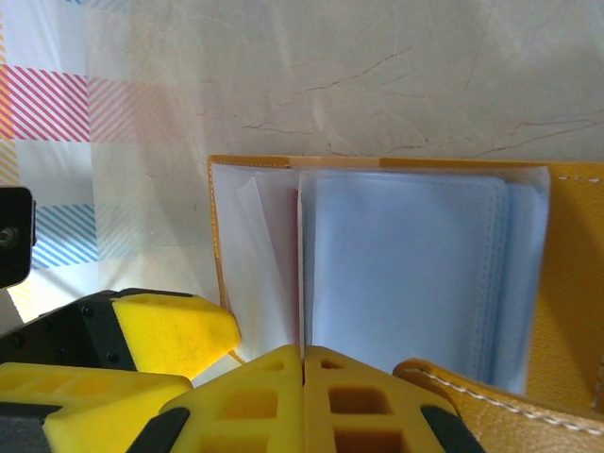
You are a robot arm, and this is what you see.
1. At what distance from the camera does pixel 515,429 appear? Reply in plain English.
Approximately 74 millimeters.
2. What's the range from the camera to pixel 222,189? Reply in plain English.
176 millimeters.
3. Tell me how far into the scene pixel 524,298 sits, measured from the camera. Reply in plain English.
Depth: 78 millimeters.
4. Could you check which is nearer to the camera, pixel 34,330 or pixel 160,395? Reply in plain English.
Pixel 160,395, it seems.
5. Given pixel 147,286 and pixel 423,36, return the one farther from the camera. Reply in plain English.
Pixel 147,286 is deeper.
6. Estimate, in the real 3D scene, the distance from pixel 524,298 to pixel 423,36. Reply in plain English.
Roughly 69 millimeters in a straight line.
